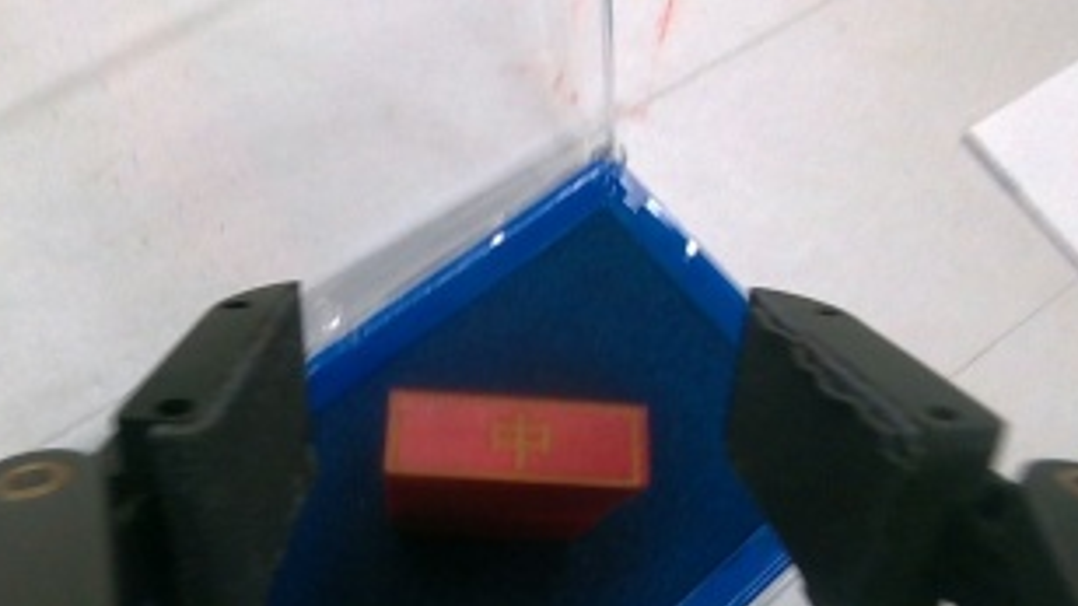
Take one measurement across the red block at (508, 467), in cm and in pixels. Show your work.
Real span ≈ 3.2 cm
Endpoints: (385, 460), (647, 476)
Apparent span = √((647 - 385)² + (476 - 460)²) = 262 px
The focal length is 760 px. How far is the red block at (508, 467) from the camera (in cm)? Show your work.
Distance = focal length · real span / apparent span = 760 · 3.2 / 262 = 9.3 cm
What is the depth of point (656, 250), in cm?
15.1
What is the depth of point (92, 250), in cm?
15.9
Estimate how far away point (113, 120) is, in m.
0.169
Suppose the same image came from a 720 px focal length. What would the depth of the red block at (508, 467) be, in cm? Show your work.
Distance = focal length · real span / apparent span = 720 · 3.2 / 262 = 8.8 cm
